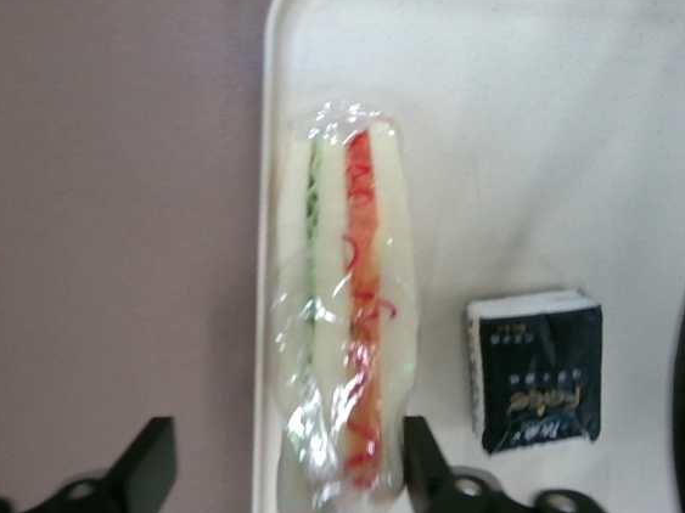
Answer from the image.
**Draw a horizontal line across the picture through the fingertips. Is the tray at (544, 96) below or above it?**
The tray at (544, 96) appears above the fingertips in the picture.

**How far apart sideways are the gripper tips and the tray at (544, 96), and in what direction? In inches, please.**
Maybe 4.1 inches right.

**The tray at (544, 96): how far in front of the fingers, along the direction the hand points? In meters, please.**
0.058 meters from the fingertips.

